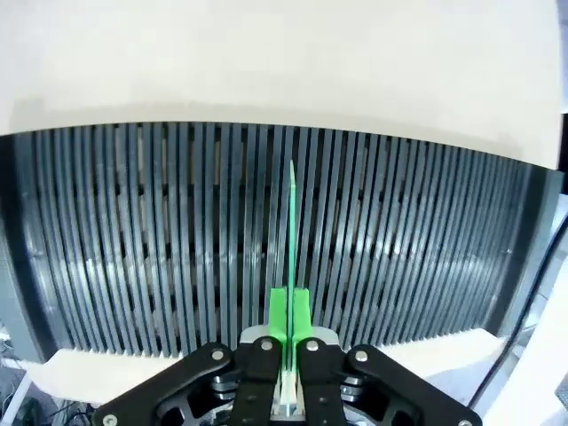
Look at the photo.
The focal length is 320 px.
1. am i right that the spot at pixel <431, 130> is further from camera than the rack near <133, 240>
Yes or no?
yes
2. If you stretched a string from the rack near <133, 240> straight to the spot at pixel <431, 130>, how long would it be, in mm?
~235 millimetres
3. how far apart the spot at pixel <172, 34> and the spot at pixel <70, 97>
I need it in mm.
~84 millimetres
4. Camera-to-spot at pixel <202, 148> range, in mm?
~183 millimetres
